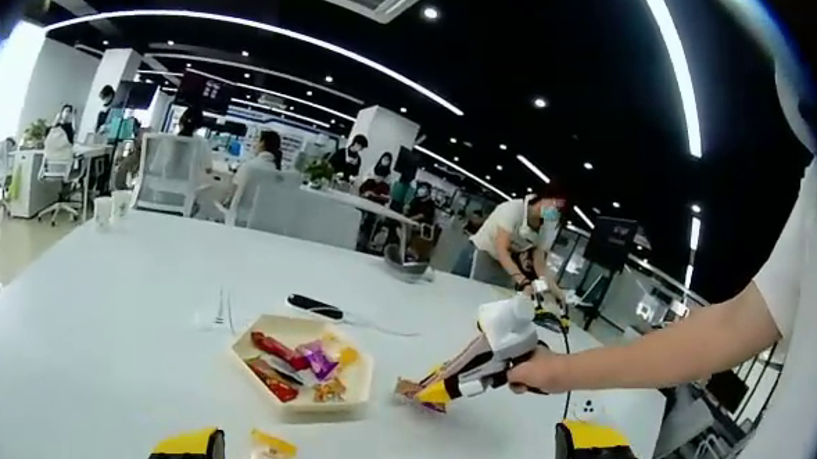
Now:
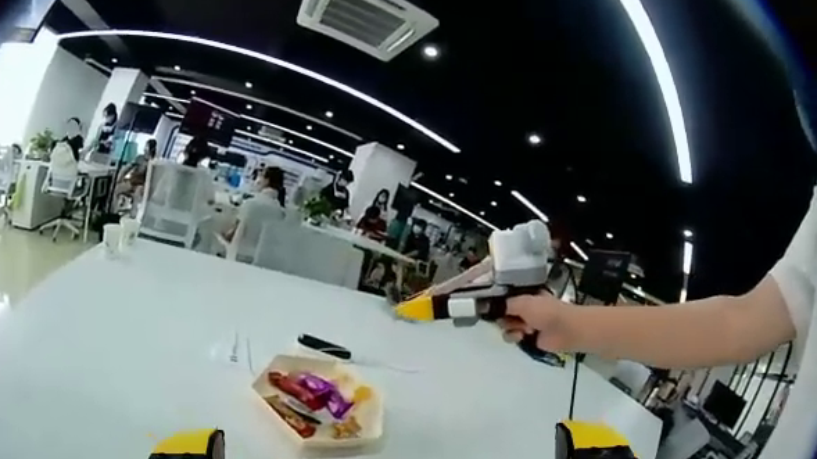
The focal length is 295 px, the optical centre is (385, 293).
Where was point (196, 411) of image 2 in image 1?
[176, 376]
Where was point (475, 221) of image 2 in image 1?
[480, 185]
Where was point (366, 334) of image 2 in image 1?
[362, 295]
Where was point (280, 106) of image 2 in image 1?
[278, 72]
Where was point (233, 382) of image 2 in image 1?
[215, 345]
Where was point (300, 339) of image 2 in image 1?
[290, 299]
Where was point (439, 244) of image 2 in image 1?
[443, 208]
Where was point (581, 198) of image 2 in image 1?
[588, 165]
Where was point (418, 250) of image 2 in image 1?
[423, 213]
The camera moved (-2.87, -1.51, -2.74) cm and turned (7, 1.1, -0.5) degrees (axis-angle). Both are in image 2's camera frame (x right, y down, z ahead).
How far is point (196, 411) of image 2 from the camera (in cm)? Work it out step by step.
Same point in image 1: (176, 376)
Lens distortion: too large to triangulate
Estimated depth ≈ 30.7 cm
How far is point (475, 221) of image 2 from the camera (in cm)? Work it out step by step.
Same point in image 1: (480, 185)
Lens distortion: too large to triangulate
Estimated depth ≈ 525.5 cm
